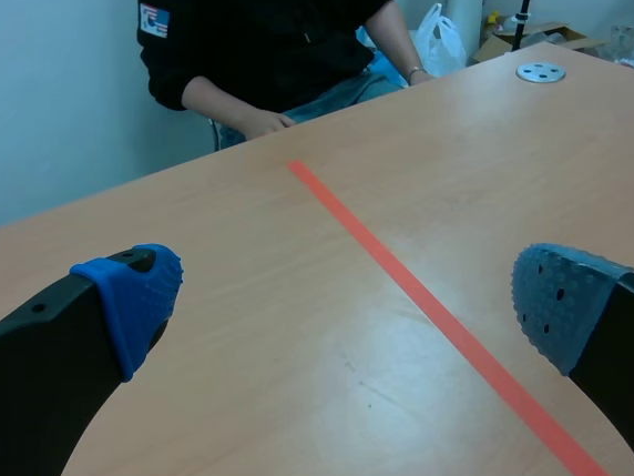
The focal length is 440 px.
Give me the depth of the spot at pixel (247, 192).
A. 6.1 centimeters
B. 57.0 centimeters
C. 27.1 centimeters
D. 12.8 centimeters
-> B
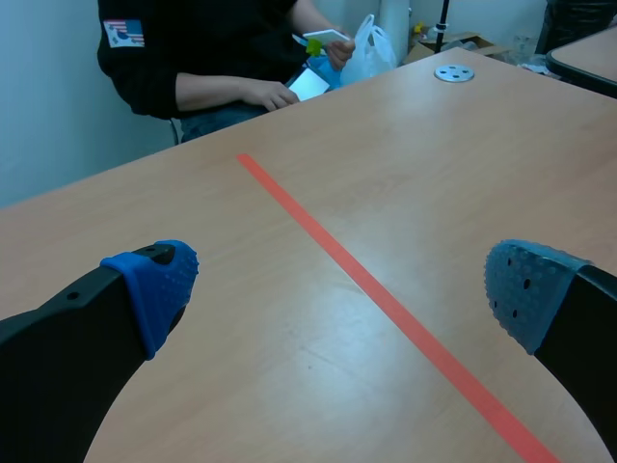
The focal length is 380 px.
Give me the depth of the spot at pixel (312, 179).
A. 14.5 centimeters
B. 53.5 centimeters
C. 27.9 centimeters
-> B
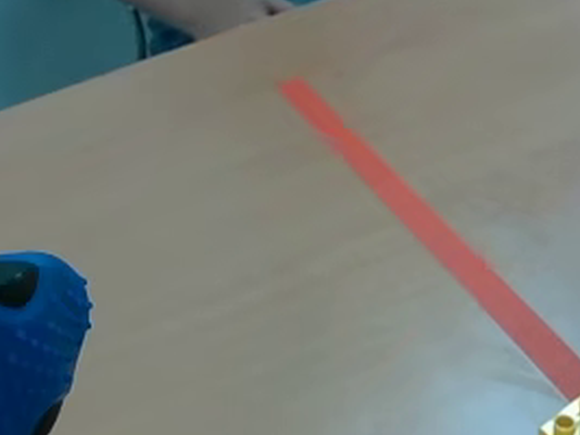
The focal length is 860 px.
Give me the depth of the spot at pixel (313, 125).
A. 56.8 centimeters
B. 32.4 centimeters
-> A
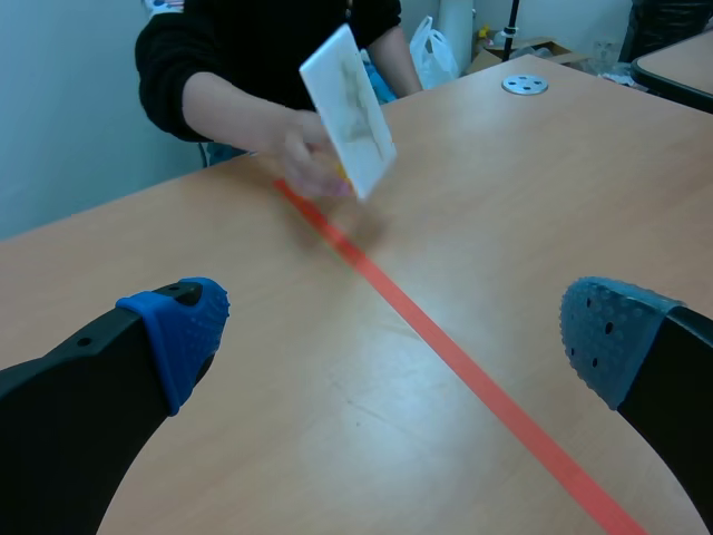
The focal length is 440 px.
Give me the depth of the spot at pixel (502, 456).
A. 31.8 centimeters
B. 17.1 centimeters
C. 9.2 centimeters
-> A
